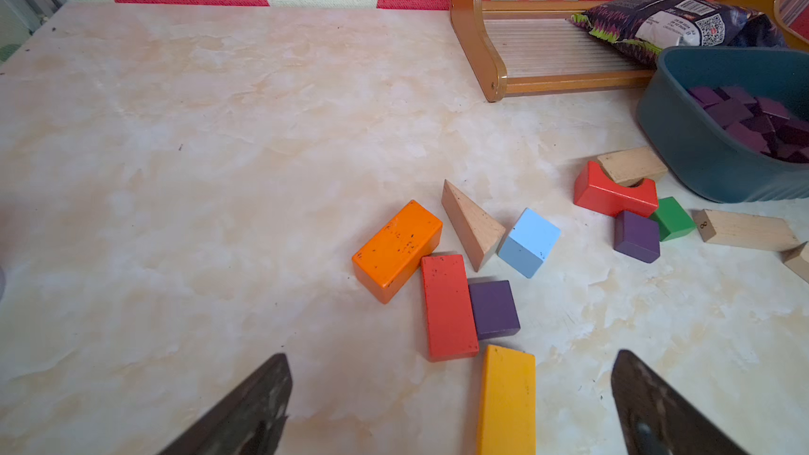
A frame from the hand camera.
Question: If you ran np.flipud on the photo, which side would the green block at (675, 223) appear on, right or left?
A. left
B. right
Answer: B.

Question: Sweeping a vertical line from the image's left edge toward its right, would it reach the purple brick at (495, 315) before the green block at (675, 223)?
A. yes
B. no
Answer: A.

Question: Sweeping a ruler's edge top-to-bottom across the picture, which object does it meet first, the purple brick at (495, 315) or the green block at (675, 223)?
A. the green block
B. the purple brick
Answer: A.

